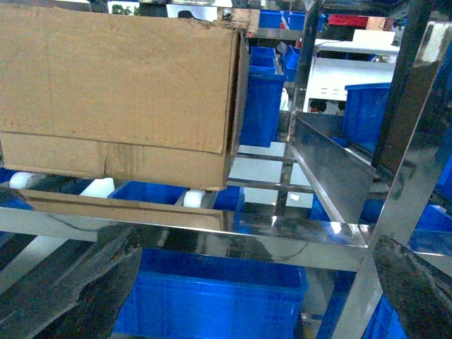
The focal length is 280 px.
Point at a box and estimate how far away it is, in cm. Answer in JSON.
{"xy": [121, 85], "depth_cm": 32.9}
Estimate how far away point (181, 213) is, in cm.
33.2
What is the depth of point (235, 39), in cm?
30.7
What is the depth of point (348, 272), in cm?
33.5
